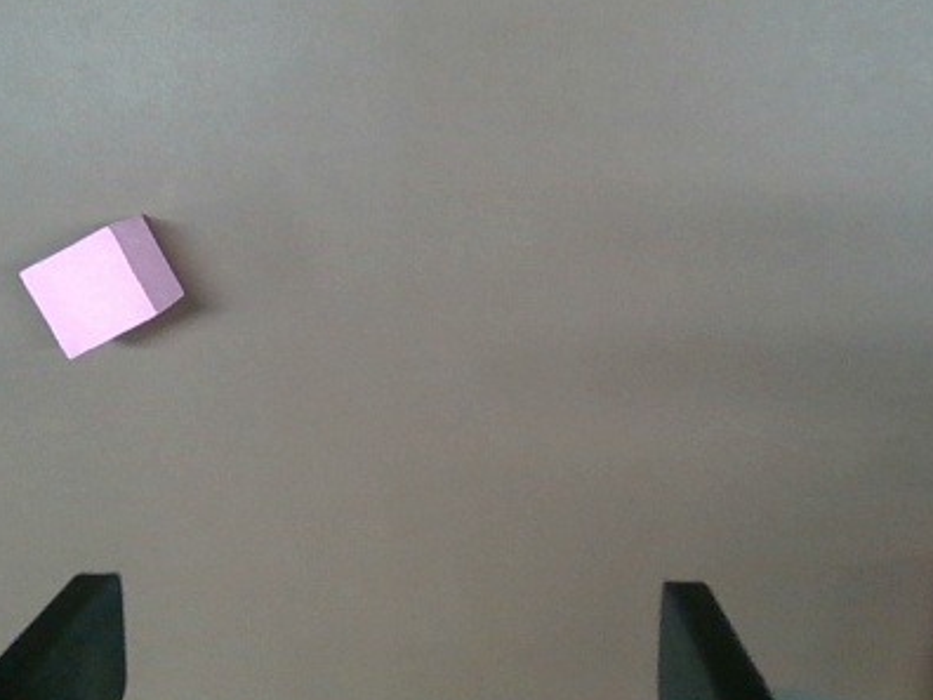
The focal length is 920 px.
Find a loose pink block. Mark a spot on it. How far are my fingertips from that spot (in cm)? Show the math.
Where the fingertips would meet: at (393, 628), depth ~ 16.4 cm
Loose pink block: at (102, 288), depth ~ 53.4 cm
Forward = object depth - fingertip depth = 53.4 - 16.4 = 37.0 cm
Right of the fingertips ~ -19.4 cm
Down from the fingertips ~ -5.9 cm
Distance = sqrt(forward**2 + right**2 + down**2) = sqrt(37.0**2 + (-19.4)**2 + (-5.9)**2) = 42.2 cm
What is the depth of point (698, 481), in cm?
61.8
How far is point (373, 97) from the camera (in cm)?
57.2
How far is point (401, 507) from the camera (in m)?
0.62
